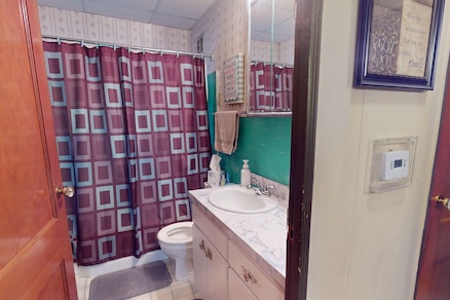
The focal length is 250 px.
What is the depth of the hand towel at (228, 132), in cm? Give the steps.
Opposite edges: (226, 110), (226, 154)
Real span ≈ 35.4 cm
Span in pixels = 154 - 110 = 44 px
Distance from the camera = focal length * real span / span in pixels = 250 * 35.4 / 44 = 201.1 cm
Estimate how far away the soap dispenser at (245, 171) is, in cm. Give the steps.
Opposite edges: (245, 159), (245, 187)
Real span ≈ 20.7 cm
Span in pixels = 187 - 159 = 28 px
Distance from the camera = focal length * real span / span in pixels = 250 * 20.7 / 28 = 184.8 cm
